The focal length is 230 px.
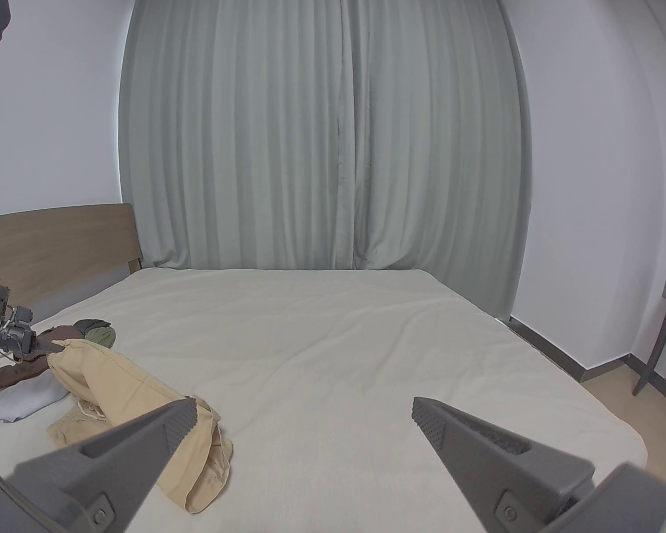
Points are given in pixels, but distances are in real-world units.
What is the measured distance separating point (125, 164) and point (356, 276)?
1.68 m

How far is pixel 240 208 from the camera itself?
137.2 centimetres

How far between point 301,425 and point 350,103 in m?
1.48

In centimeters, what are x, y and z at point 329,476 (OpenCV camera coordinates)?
(0.3, 31.2, 27.2)

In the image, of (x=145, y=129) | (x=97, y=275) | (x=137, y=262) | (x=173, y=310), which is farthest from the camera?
(x=137, y=262)

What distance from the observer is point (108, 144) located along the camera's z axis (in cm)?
101.7

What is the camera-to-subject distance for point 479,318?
84.0 cm

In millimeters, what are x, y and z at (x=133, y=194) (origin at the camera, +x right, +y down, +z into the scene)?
(-1281, -504, 1173)

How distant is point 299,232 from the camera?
1.44 metres

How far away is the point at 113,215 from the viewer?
41.74 inches

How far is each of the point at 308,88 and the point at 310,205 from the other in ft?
2.35

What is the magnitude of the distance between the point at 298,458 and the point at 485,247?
64.73 inches

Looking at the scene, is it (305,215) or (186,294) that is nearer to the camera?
(186,294)

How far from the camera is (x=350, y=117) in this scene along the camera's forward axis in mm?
1218

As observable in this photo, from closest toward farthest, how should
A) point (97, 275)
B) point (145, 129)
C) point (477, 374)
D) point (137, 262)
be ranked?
point (477, 374) → point (97, 275) → point (145, 129) → point (137, 262)

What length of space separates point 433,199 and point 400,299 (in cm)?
74.5

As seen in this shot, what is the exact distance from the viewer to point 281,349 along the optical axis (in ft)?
1.97

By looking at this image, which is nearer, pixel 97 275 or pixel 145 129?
pixel 97 275

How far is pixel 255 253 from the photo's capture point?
56.31 inches

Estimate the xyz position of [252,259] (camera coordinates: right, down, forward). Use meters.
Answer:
(-0.517, -0.052, 1.444)

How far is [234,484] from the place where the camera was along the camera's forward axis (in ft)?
0.78

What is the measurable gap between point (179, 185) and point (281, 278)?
0.92 meters

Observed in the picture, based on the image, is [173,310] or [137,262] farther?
[137,262]
